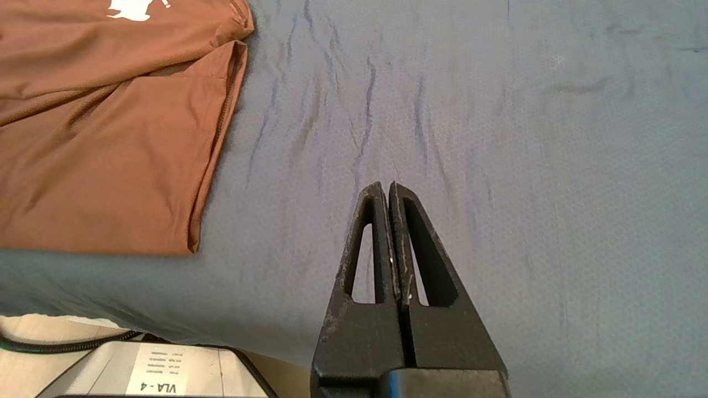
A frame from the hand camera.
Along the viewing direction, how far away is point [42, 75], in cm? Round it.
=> 43 cm
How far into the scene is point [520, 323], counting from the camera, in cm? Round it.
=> 30 cm
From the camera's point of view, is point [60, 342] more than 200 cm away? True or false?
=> false
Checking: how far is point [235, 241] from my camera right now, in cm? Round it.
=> 35 cm
